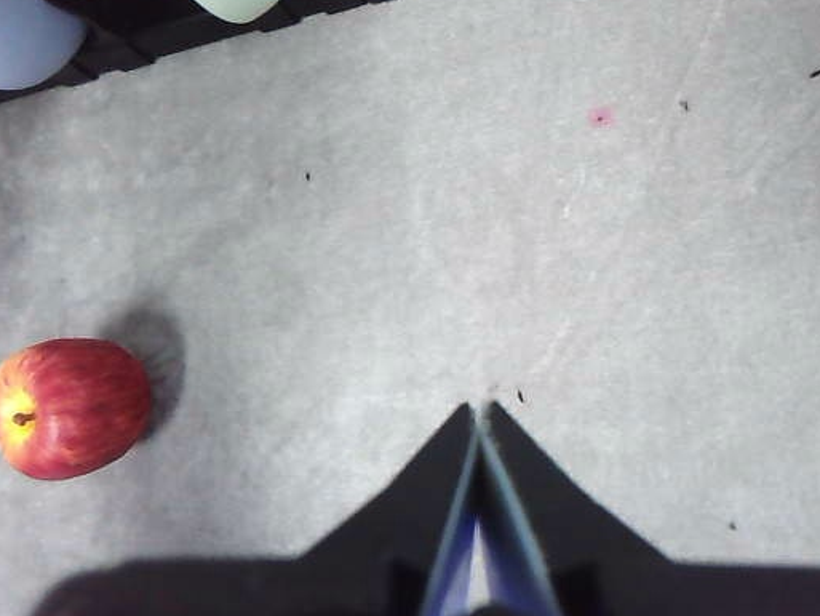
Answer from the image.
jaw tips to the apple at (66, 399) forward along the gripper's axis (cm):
19.7
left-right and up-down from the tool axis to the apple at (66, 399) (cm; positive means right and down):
-20.5, 11.1
